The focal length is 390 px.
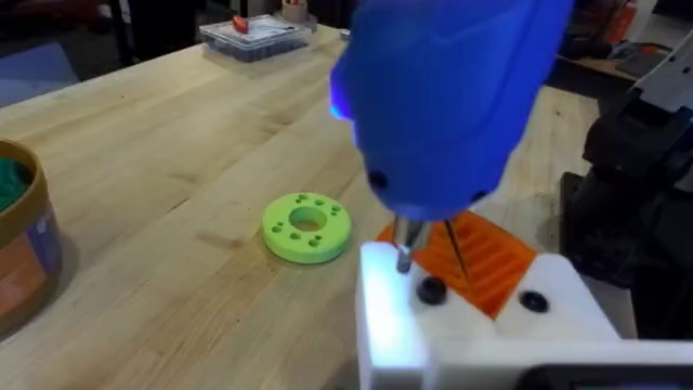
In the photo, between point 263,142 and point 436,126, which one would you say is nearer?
point 436,126

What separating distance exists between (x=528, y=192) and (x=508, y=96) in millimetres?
485

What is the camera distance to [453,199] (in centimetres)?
9.5

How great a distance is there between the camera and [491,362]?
0.335 feet

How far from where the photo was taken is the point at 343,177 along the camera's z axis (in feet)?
1.611

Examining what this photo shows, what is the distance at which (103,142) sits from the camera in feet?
1.584

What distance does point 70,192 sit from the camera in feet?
1.331

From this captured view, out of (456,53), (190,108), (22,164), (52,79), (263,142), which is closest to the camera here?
(456,53)

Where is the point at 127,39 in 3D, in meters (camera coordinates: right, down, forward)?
(-1.411, -1.040, 2.572)

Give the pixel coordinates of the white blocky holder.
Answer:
[455, 315]

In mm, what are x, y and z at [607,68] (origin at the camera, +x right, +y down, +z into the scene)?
(1062, -522, 1581)

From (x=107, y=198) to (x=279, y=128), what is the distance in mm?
243

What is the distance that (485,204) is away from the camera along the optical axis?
1.591ft

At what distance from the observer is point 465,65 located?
0.250ft

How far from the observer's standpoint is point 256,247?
379mm

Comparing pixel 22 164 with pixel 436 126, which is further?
pixel 22 164

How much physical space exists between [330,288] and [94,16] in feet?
12.498

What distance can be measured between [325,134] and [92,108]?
0.322 m
